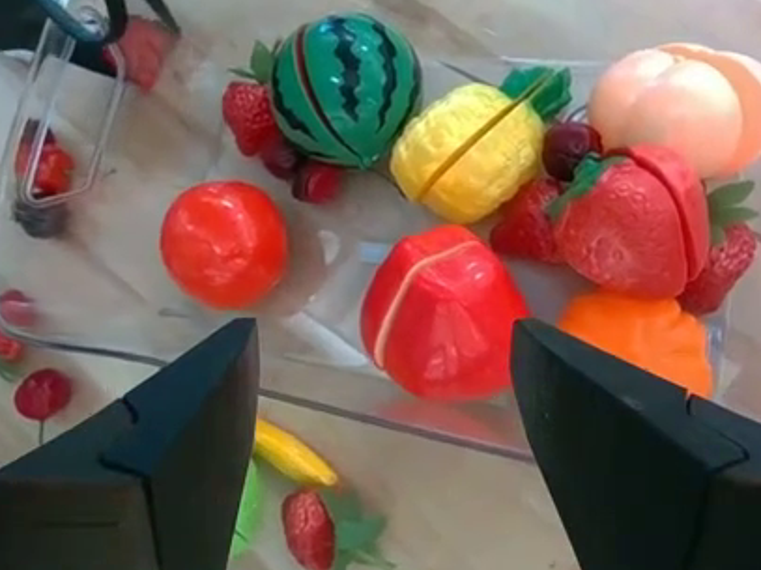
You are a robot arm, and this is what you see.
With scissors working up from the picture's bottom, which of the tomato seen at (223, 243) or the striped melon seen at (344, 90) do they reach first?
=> the tomato
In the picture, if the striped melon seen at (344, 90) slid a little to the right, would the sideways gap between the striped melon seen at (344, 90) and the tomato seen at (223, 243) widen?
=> yes
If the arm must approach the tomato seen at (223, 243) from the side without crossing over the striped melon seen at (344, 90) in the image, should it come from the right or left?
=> left
